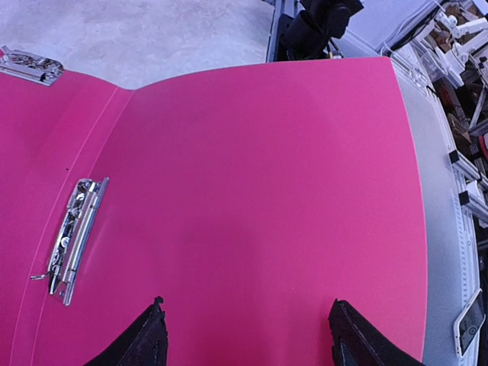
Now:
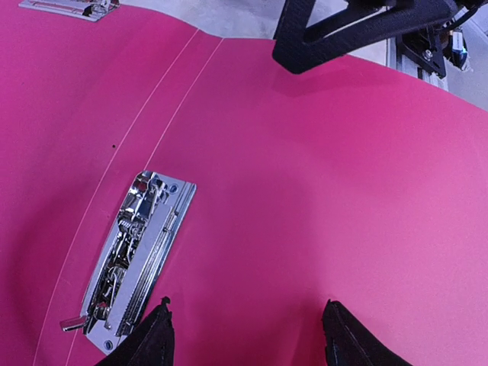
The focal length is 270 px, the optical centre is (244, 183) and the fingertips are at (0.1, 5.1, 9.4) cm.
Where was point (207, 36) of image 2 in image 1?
[124, 91]
